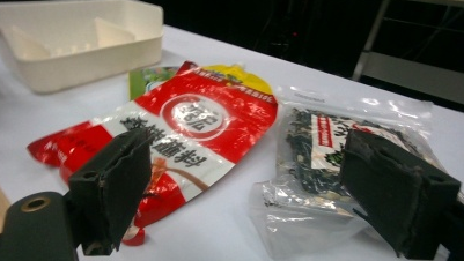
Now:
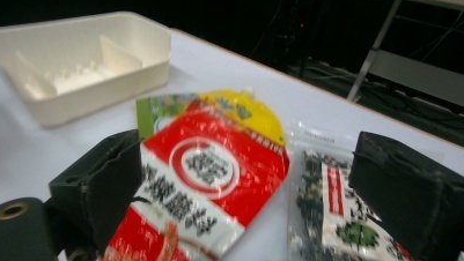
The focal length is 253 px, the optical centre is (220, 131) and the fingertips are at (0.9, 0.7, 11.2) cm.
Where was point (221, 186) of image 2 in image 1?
[211, 131]
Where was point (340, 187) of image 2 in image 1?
[330, 129]
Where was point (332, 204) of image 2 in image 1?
[322, 140]
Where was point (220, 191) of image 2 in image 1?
[210, 134]
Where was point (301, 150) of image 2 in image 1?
[292, 107]
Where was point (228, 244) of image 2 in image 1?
[217, 176]
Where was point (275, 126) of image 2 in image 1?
[266, 89]
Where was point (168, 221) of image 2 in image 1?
[157, 156]
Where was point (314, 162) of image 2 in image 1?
[304, 115]
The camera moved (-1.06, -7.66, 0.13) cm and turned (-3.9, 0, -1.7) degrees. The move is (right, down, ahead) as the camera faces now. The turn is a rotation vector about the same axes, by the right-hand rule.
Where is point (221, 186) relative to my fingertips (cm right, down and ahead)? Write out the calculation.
In image 1: (211, 131)
Lens distortion: small
Without the rotation = (211, 131) rotated by (3.9, 0, 1.7) degrees = (211, 113)
Disparity in y = 113 - 186 = -73 px
Pixels from centre = 113 - 131 = -18 px
Depth = (focal length × move down - pixels from centre × move ahead) / disparity = (253 × (-7.66) - (-18) × 0.13) / (-73) = (-1937.98 - (-2.34)) / (-73) = -1935.64 / (-73) = 26.5 cm
Right of the camera = (x - centre x) × depth / focal length = (221 - 220) × 26.5 / 253 = 0.1 cm
Down from the camera = (y - centre y) × depth / focal length = (186 - 131) × 26.5 / 253 = 5.8 cm
From the fingertips = (right, down, depth) - fingertips = (0.1, 5.8, 26.5) - (0.9, 0.7, 11.2) = (-0.8, 5.1, 15.3) cm
Between the fingers? no
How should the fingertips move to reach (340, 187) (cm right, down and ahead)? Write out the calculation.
In image 1: (330, 129)
Lens distortion: small
Without the rotation = (330, 129) rotated by (3.9, 0, 1.7) degrees = (331, 115)
Disparity in y = 115 - 187 = -72 px
Pixels from centre = 115 - 131 = -16 px
Depth = (focal length × move down - pixels from centre × move ahead) / disparity = (253 × (-7.66) - (-16) × 0.13) / (-72) = (-1937.98 - (-2.08)) / (-72) = -1935.9 / (-72) = 26.9 cm
Right of the camera ≈ 12.9 cm
Down from the camera ≈ 6.1 cm
From the fingertips = (right, down, depth) - fingertips = (12.9, 6.1, 26.9) - (0.9, 0.7, 11.2) = (12.0, 5.4, 15.7) cm
Between the fingers? no
